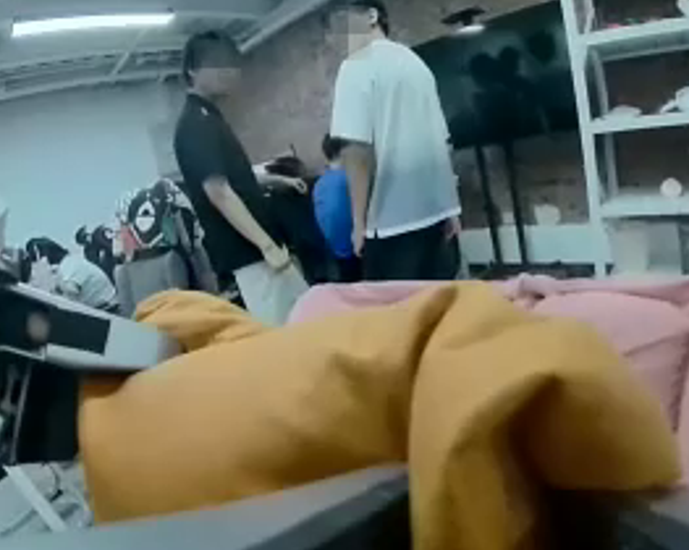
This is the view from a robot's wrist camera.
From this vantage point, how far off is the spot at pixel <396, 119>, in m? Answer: The distance between the camera and the spot at pixel <396, 119> comes out to 1.26 m.
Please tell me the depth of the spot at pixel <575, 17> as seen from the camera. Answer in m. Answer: From the viewpoint of this photo, the spot at pixel <575, 17> is 1.37 m away.
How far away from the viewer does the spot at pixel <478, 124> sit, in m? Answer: Seen from the camera, the spot at pixel <478, 124> lies at a depth of 2.12 m.
